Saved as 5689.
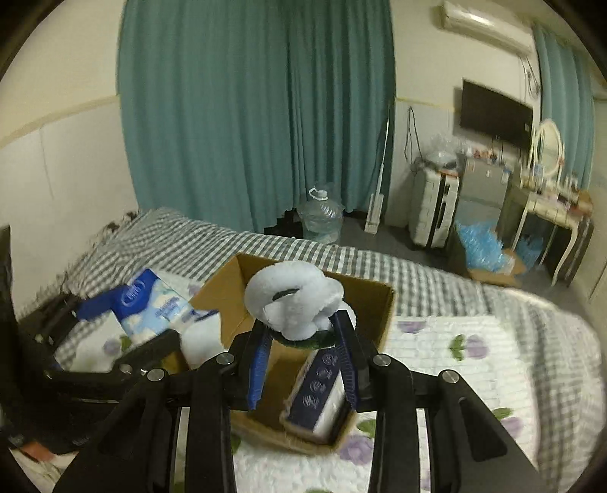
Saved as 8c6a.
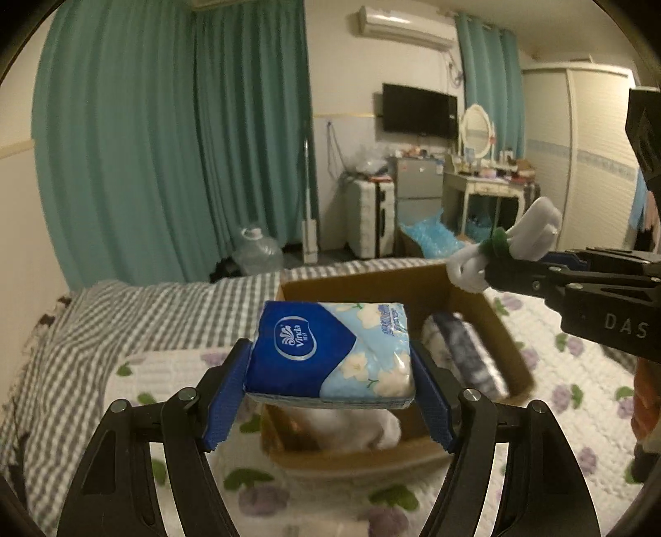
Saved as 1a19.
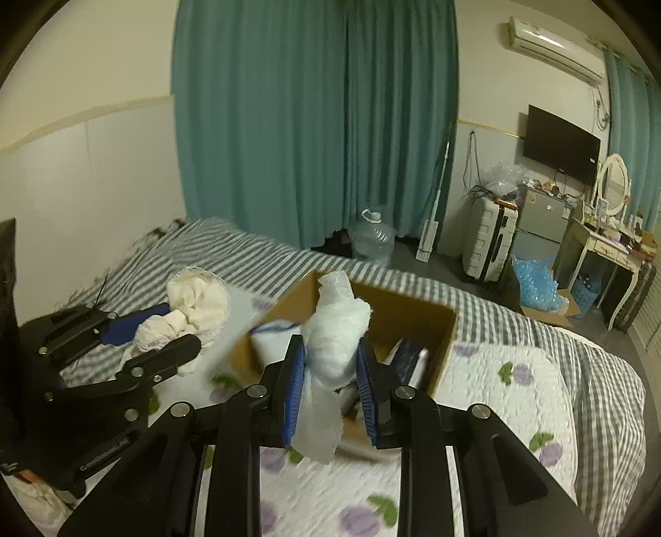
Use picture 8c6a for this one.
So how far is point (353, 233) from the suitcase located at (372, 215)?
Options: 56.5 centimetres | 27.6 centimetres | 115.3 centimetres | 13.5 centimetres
27.6 centimetres
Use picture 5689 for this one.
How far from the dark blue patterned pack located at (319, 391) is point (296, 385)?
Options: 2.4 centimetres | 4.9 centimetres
2.4 centimetres
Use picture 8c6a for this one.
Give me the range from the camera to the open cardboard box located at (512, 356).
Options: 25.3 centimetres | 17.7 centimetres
17.7 centimetres
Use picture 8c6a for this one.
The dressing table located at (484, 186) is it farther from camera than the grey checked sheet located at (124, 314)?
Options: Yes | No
Yes
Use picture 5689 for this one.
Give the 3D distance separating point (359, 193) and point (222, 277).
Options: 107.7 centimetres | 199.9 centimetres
199.9 centimetres
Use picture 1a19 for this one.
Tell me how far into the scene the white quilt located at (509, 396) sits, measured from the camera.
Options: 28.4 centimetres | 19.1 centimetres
28.4 centimetres
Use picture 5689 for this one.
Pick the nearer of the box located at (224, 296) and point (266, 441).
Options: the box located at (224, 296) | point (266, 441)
point (266, 441)
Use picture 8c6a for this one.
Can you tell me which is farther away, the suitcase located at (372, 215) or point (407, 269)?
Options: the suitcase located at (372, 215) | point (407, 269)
the suitcase located at (372, 215)
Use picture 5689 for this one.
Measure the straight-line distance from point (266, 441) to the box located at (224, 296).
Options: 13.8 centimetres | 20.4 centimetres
20.4 centimetres
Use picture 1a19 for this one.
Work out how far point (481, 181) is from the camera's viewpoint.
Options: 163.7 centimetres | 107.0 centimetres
163.7 centimetres
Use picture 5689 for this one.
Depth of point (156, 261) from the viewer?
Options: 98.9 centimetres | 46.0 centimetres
46.0 centimetres
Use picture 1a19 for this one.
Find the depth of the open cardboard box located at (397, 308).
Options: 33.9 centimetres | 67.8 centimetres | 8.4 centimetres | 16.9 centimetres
33.9 centimetres
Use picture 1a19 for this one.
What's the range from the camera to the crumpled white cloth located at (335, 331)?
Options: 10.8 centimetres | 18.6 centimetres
10.8 centimetres
